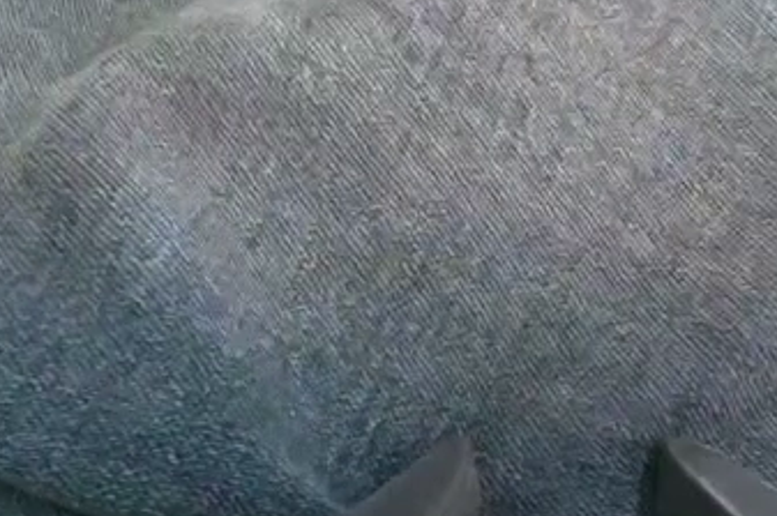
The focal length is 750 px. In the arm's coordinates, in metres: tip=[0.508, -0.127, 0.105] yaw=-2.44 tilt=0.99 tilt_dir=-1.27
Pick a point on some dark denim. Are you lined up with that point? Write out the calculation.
Dark denim: pixel (554, 431)
Where the gripper would land if it went straight down: (560, 476)
Offset right in the image ≈ -0.003 m
Offset up in the image ≈ 0.005 m
Image right, in the arm's axes = (cos(yaw), sin(yaw)) = (cos(-2.44), sin(-2.44)) = (-0.764, -0.645)
Image up, in the arm's axes = (-sin(yaw), cos(yaw)) = (0.645, -0.764)
Move = offset right · image right + offset up · image up = -0.003 · (-0.764, -0.645) + 0.005 · (0.645, -0.764) = (0.006, -0.002) m
Target = tip + move = (0.508, -0.127) + (0.006, -0.002) = (0.514, -0.129) m
Length of the move = √(0.006² + (-0.002)²) = 0.006 m
Lined up (within 0.02 m)? 0.006 < 0.02, so yes
